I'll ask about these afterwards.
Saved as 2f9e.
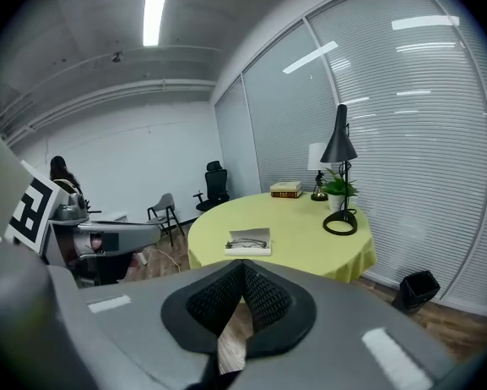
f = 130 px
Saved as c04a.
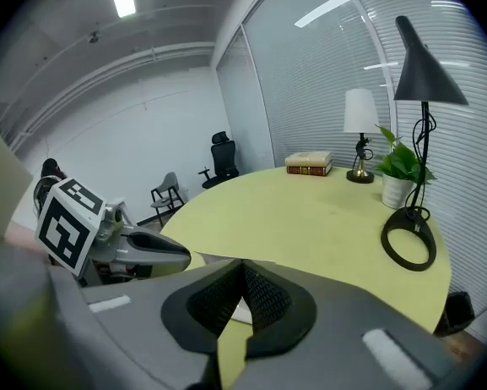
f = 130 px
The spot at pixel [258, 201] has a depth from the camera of 0.5 m.
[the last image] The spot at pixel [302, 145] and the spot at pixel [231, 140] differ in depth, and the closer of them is the spot at pixel [302, 145].
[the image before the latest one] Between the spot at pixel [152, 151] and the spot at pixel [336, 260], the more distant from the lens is the spot at pixel [152, 151].
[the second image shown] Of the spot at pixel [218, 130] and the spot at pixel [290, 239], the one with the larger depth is the spot at pixel [218, 130].
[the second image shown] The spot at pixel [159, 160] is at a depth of 2.0 m.
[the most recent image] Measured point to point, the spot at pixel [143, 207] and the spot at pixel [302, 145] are 2.7 m apart.
